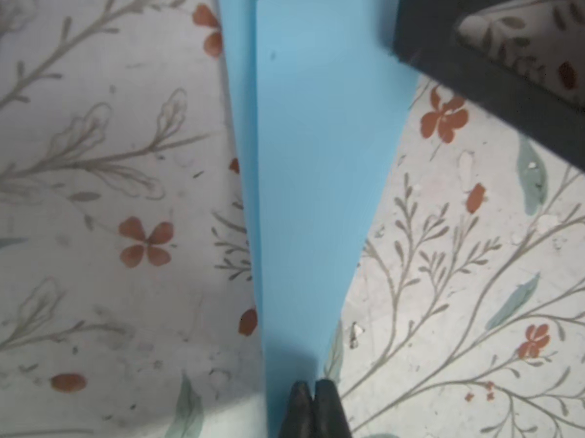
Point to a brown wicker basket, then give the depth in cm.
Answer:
I can't find the brown wicker basket in this picture.
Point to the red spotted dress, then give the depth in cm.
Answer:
I don't see a red spotted dress.
